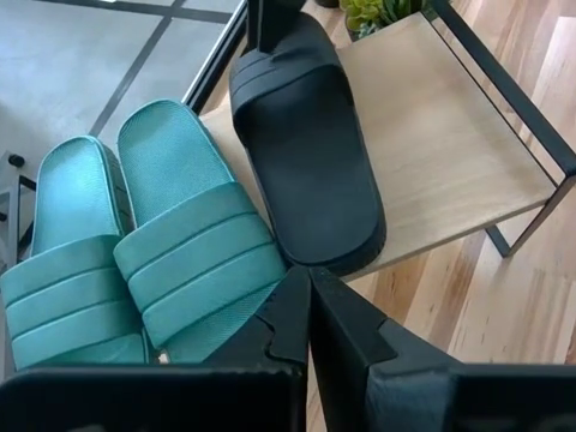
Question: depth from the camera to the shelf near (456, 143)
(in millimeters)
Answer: 285

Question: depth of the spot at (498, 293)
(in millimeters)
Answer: 377

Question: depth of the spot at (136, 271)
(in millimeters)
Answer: 254

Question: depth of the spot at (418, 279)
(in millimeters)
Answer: 403

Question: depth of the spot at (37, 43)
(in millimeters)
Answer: 2488

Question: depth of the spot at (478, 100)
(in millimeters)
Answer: 293

